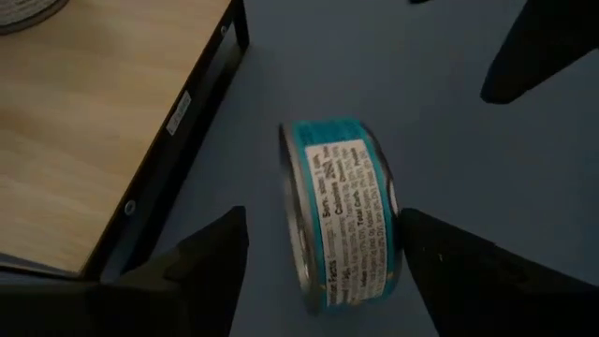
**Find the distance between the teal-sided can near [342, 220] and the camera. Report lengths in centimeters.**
10

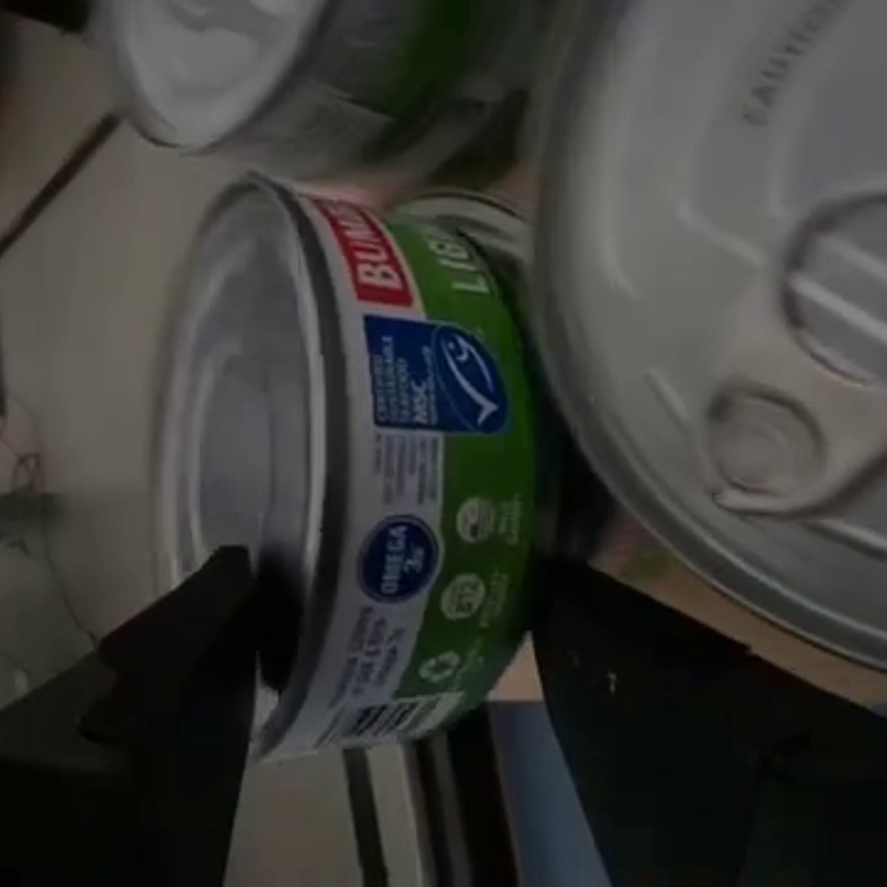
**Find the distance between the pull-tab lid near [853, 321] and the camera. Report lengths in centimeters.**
7

